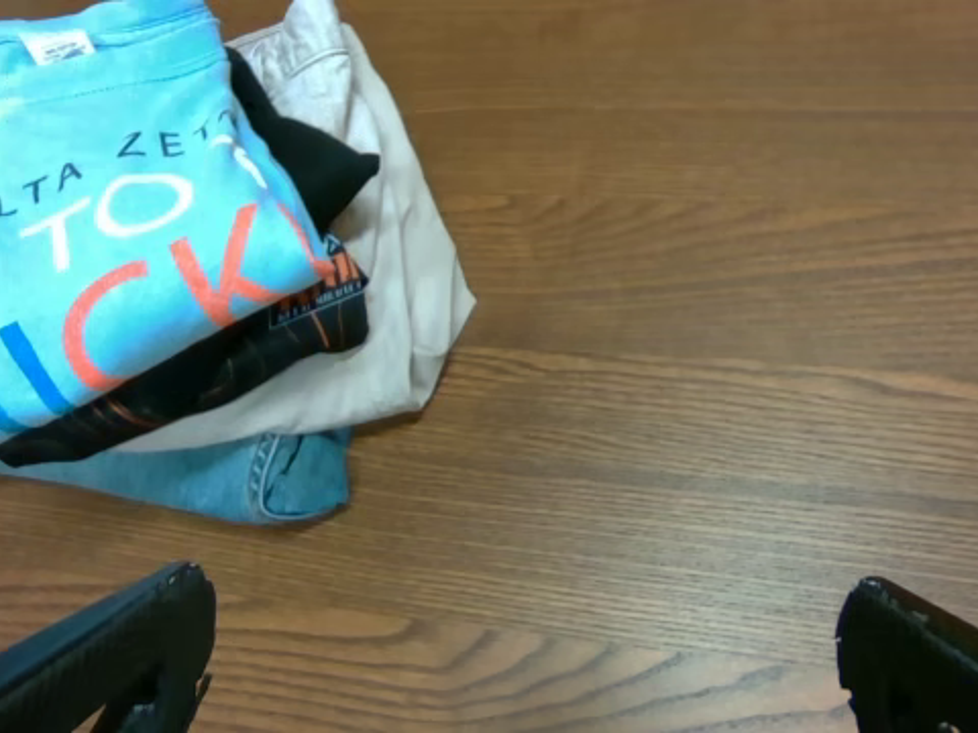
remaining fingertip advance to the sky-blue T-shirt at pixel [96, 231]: 183 millimeters
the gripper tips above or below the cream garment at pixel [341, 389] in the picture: below
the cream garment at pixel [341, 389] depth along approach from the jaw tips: 242 millimeters
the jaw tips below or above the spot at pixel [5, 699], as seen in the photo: above
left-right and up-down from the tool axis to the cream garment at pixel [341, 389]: left by 102 millimeters; down by 94 millimeters
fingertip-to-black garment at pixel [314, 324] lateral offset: left by 108 millimeters
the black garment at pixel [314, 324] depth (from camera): 330 millimeters
